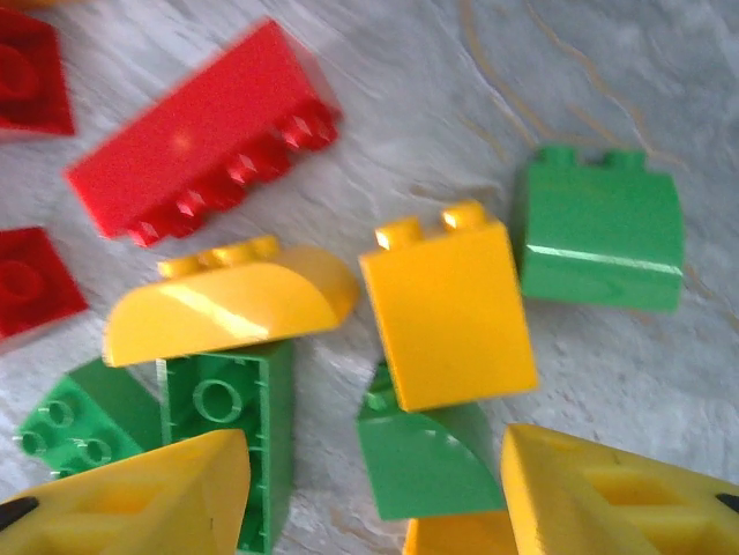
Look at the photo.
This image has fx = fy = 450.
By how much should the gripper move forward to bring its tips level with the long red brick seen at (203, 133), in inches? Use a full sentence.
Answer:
The axial distance from the jaws to the long red brick seen at (203, 133) is 1.4 in.
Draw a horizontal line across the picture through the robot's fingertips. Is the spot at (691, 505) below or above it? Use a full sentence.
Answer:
The spot at (691, 505) appears below the robot's fingertips in the picture.
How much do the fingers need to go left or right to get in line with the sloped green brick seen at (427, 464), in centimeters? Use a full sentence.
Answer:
With respect to the gripper tips, the lateral displacement of the sloped green brick seen at (427, 464) is 1.3 cm right.
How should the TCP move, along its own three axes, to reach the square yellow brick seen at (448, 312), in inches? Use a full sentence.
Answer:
Measured from the fingertips in the tool frame, the square yellow brick seen at (448, 312) lies 0.6 in right, 0.9 in up and 0.7 in forward.
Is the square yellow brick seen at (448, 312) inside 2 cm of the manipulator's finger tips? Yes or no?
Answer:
No
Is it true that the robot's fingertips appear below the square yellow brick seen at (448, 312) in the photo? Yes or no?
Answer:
Yes.
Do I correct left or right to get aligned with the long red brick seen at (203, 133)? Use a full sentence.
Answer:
For alignment with the long red brick seen at (203, 133), the direction of travel is left.
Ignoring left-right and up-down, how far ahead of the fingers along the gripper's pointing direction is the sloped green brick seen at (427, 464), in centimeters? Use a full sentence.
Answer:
The along-axis distance from the fingertips to the sloped green brick seen at (427, 464) works out to 0.9 cm.
